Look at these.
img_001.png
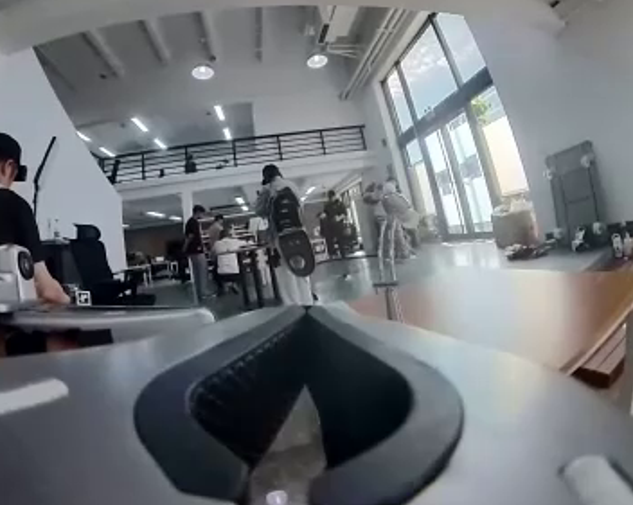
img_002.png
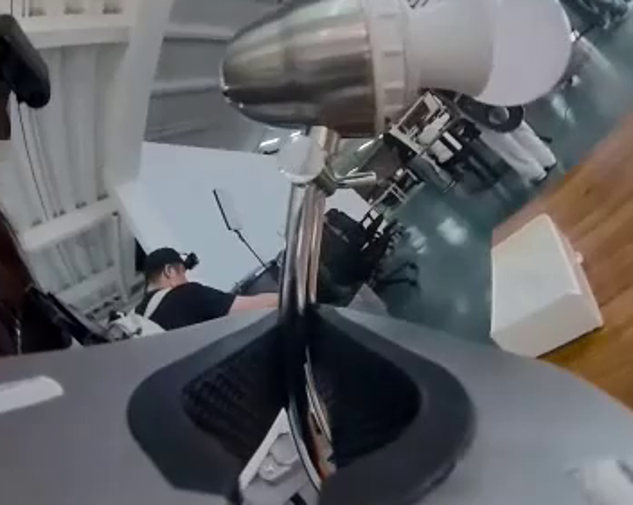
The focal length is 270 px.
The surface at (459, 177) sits four hundred centimetres from the camera.
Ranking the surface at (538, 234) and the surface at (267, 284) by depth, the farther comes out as the surface at (267, 284).
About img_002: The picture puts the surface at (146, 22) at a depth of one hundred centimetres.
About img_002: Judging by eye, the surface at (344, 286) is two hundred sixty-two centimetres from the camera.
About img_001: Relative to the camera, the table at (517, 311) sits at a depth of seventy-six centimetres.
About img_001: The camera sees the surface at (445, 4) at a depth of one hundred forty-four centimetres.
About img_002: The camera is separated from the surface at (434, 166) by four hundred ten centimetres.
